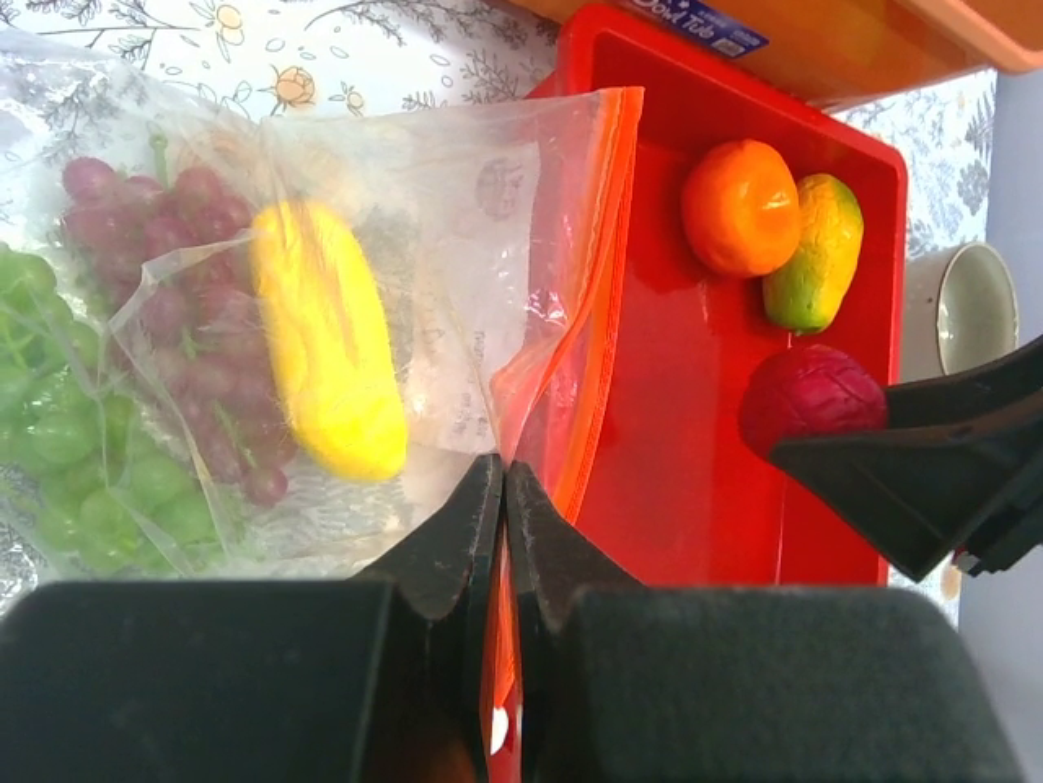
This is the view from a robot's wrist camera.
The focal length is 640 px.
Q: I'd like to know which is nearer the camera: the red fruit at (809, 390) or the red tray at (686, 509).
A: the red fruit
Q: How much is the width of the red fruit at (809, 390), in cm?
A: roughly 4 cm
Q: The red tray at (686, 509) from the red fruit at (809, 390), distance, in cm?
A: roughly 16 cm
